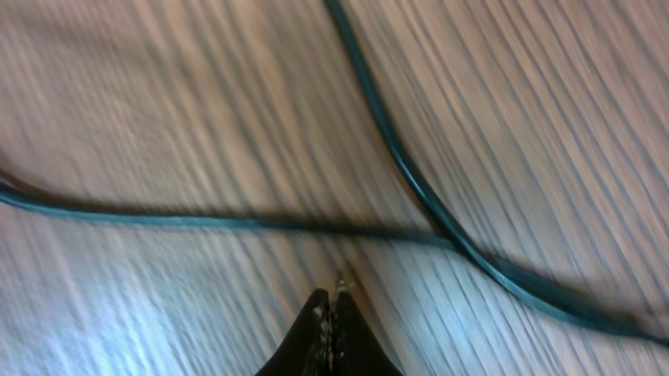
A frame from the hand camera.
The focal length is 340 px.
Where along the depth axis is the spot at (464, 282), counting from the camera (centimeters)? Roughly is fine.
It's about 11 centimeters away.

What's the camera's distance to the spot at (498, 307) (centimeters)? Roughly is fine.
Maybe 11 centimeters.

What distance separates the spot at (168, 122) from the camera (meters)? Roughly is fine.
About 0.11 meters.

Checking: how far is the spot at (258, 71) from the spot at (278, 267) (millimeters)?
It comes to 65 millimeters.

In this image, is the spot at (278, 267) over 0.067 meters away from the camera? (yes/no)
Yes

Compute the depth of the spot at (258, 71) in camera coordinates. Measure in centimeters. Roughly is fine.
That's 11 centimeters.

